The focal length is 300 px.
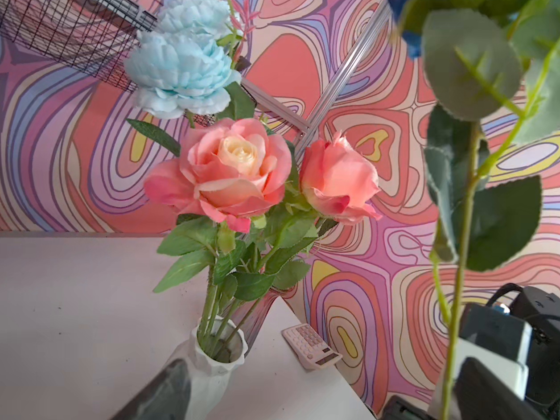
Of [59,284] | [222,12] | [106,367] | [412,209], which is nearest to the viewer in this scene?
[222,12]

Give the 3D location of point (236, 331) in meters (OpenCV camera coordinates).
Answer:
(-0.051, 0.144, 0.393)

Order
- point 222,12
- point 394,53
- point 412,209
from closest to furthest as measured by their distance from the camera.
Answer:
point 222,12
point 412,209
point 394,53

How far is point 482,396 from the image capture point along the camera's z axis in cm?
7.0

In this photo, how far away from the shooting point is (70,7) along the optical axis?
525 millimetres

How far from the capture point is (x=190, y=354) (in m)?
0.357

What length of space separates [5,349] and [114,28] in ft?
1.634

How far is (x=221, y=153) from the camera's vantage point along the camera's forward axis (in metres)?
0.199

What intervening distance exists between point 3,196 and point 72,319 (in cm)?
25.5

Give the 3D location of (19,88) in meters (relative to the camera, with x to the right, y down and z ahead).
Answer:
(-0.415, -0.185, 0.556)

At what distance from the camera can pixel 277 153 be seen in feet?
0.663

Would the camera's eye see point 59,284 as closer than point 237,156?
No

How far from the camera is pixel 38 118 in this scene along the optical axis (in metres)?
0.594

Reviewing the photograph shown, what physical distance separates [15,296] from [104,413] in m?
0.237

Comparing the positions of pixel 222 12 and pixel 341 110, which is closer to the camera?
pixel 222 12

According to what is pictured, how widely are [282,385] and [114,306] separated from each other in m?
0.381

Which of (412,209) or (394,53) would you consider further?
(394,53)

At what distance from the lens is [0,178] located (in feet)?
2.012

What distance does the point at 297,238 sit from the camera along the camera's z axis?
270 mm

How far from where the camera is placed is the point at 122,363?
555 mm

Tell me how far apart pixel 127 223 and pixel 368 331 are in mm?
709

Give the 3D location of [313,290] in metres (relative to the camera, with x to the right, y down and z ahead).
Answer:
(0.117, 0.241, 0.965)

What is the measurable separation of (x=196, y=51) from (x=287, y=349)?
0.732m
